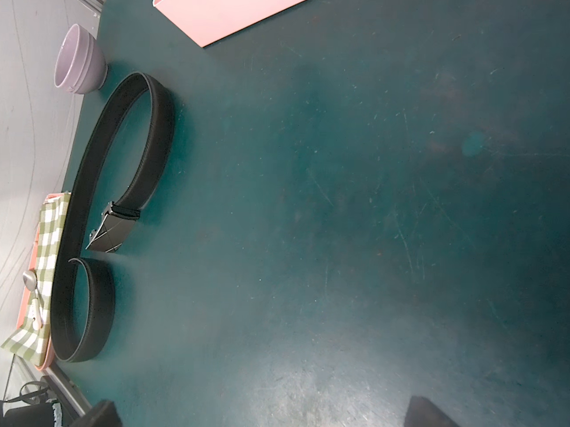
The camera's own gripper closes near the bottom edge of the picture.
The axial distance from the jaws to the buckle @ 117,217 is thirty-two centimetres.
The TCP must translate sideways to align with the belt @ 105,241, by twenty-two centimetres to the left.
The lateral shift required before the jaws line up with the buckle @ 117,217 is nineteen centimetres to the left.
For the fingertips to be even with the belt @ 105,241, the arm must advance thirty-three centimetres.
